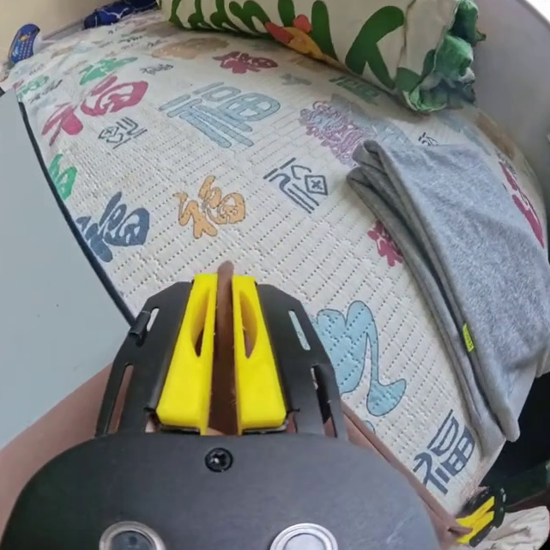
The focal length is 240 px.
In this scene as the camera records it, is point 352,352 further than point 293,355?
Yes

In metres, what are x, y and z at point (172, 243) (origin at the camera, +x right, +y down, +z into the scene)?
(-0.092, -0.029, 0.202)

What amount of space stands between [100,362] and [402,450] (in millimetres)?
274

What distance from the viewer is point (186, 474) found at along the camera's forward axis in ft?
0.13

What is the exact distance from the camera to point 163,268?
0.19m

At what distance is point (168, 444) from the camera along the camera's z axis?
45 millimetres

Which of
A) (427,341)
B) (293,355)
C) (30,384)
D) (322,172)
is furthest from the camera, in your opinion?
(322,172)

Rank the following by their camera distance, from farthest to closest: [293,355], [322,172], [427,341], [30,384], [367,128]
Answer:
[367,128] > [322,172] > [427,341] > [30,384] > [293,355]

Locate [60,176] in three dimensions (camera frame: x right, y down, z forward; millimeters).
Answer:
(-264, -128, 207)

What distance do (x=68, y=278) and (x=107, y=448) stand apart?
0.20 metres

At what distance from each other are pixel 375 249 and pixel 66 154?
0.41 meters

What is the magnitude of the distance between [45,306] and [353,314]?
0.934 feet

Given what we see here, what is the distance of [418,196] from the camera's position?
0.22m

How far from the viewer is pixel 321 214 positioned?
9.47 inches

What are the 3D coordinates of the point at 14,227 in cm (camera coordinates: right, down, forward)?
(-30.8, -5.8, 17.2)

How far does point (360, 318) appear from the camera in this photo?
208 millimetres

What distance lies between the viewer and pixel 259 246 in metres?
0.22

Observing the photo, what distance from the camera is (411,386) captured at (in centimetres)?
19.4

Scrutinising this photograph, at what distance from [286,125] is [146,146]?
0.18 m

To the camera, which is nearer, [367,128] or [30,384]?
[30,384]

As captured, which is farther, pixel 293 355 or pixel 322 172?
pixel 322 172

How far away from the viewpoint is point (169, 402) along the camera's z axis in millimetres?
59

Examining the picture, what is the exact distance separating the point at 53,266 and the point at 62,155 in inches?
7.26
